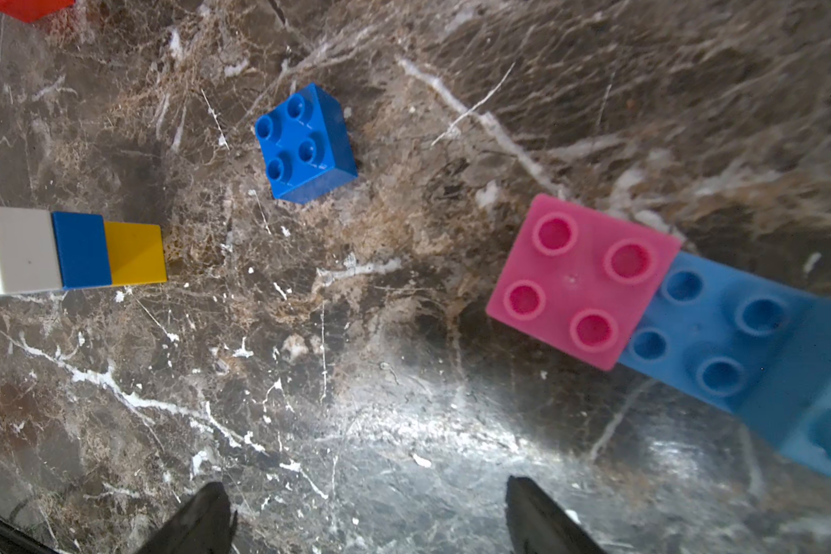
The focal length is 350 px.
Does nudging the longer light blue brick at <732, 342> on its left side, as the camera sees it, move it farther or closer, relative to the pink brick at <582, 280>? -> Farther.
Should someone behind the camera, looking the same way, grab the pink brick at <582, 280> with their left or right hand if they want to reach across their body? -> Left.
